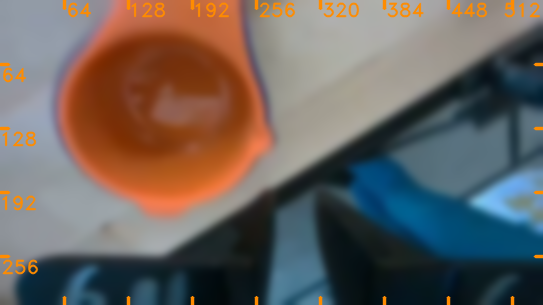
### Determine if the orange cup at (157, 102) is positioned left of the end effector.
Yes.

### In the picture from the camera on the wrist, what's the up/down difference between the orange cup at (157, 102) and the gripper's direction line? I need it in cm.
3.0 cm up.

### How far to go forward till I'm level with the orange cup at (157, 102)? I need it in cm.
6.2 cm.

